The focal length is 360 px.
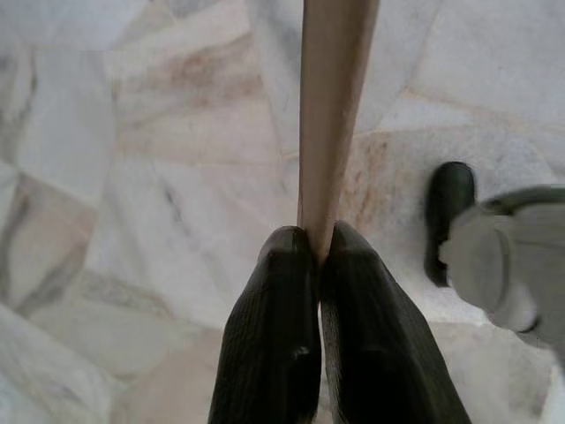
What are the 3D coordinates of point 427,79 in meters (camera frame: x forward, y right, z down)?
(0.586, 0.240, -0.219)

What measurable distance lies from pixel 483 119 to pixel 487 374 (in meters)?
0.43

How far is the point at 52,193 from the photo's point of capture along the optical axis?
0.84 meters

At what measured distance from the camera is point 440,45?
58.0cm

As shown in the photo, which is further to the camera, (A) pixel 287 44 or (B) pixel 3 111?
(B) pixel 3 111

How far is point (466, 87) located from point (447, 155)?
0.11m

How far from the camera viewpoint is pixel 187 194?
0.71 metres

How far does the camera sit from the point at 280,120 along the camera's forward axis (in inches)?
25.41

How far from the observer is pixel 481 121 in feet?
1.87

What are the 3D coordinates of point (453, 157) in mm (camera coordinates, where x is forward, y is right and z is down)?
(582, 280, -87)

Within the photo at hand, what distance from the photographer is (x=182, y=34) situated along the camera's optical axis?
704 millimetres

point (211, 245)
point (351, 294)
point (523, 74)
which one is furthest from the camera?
point (211, 245)

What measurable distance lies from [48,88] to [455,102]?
88.3 centimetres

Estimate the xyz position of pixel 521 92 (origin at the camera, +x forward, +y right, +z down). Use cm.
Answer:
(55.6, 37.7, -18.7)

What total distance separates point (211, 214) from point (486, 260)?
52.1 cm

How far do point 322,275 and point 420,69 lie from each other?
0.61m

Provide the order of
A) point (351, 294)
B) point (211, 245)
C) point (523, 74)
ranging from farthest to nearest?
1. point (211, 245)
2. point (523, 74)
3. point (351, 294)

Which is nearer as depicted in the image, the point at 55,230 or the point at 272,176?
the point at 272,176

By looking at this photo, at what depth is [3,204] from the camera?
868mm

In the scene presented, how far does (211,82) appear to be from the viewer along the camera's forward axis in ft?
2.25

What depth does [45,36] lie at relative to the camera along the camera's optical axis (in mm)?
836

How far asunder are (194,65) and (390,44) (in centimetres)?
37.0

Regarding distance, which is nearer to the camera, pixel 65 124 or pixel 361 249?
pixel 361 249
